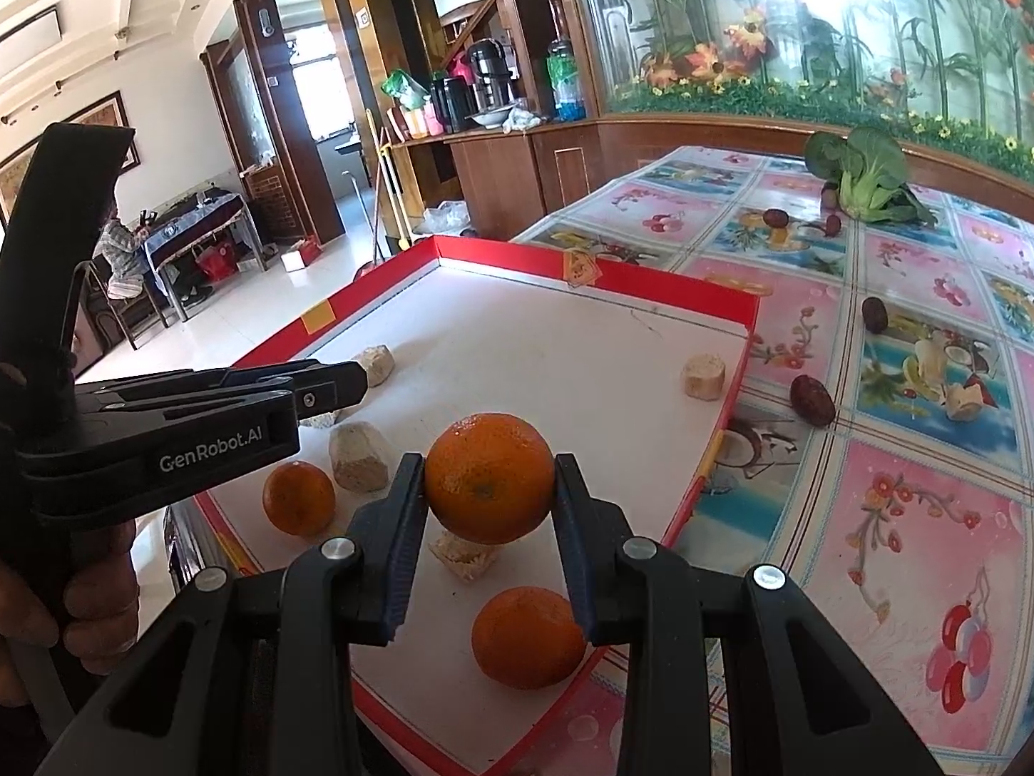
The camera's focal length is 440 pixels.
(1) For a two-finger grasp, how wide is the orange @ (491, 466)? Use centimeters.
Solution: Approx. 3.3 cm.
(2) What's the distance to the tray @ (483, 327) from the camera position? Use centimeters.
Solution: Approx. 28.2 cm.
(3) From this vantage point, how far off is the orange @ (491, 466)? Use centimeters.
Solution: Approx. 10.4 cm.
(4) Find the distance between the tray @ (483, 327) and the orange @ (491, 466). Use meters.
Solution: Approx. 0.183 m.
